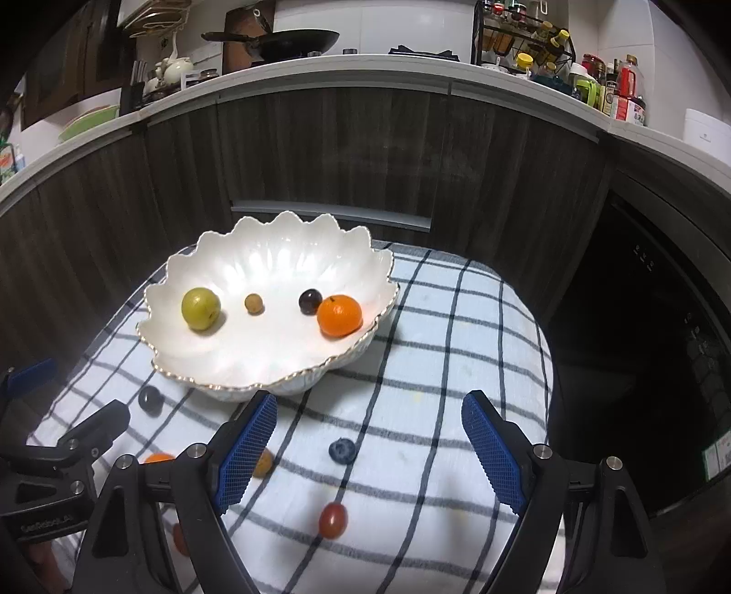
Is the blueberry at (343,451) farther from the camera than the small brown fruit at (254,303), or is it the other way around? small brown fruit
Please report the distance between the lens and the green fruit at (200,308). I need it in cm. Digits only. 26
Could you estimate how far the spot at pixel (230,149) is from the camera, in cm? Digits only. 61
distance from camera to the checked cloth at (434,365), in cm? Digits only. 28
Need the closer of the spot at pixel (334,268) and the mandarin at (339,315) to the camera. mandarin at (339,315)
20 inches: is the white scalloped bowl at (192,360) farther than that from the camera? no
